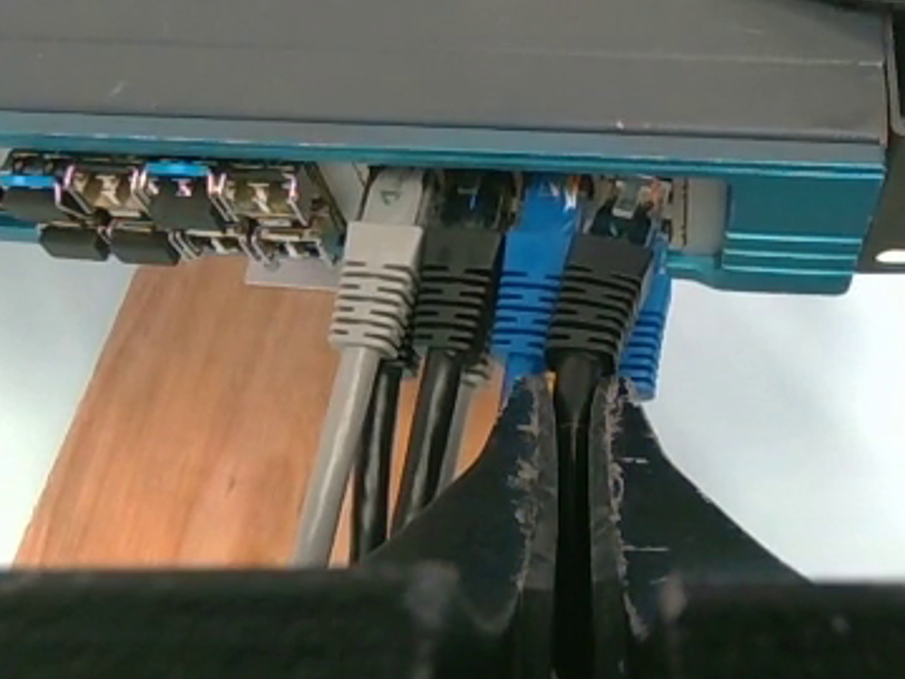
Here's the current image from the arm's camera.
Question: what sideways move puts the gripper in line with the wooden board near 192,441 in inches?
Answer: left by 7.4

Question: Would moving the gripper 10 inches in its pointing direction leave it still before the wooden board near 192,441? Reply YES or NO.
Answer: NO

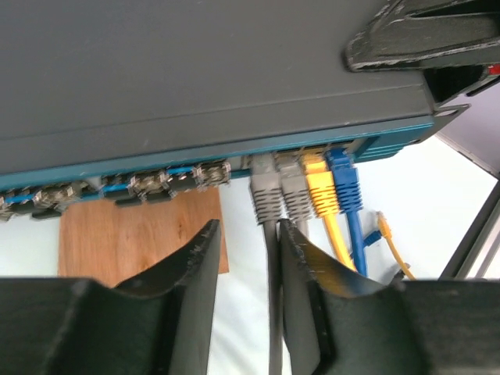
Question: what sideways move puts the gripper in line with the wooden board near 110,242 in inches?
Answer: left by 7.4

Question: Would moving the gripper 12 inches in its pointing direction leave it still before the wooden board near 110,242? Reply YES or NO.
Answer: NO

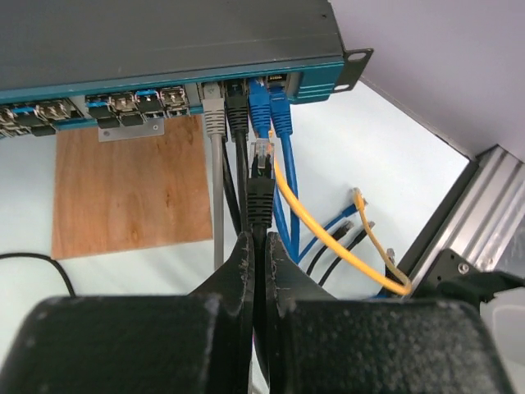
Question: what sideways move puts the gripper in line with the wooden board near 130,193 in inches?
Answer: left by 7.7

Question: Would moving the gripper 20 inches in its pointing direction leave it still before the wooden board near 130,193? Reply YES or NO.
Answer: NO

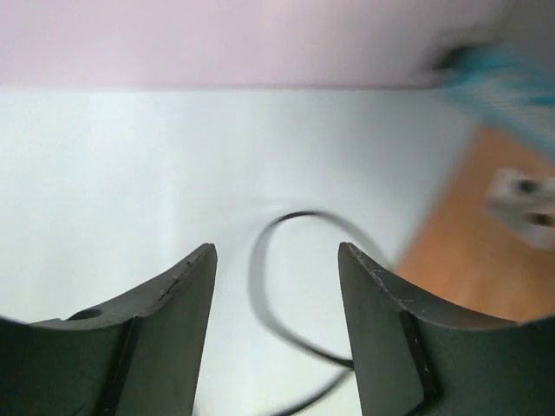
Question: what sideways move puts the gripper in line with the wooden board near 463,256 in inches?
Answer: right by 10.3

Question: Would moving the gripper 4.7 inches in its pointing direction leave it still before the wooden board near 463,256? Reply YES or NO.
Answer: YES

